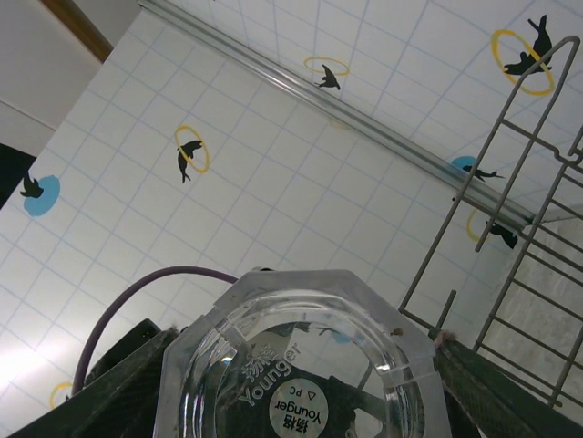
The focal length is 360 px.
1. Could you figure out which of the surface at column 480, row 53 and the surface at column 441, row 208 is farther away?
the surface at column 441, row 208
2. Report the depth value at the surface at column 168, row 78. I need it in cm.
78 centimetres
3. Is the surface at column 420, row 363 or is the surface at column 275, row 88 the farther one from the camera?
the surface at column 275, row 88
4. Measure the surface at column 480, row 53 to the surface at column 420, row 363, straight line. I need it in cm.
47 centimetres
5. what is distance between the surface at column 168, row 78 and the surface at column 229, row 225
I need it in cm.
35 centimetres
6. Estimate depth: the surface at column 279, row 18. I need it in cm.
61 centimetres
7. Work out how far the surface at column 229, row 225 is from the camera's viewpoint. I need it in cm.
75 centimetres
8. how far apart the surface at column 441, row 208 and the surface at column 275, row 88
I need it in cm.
44 centimetres
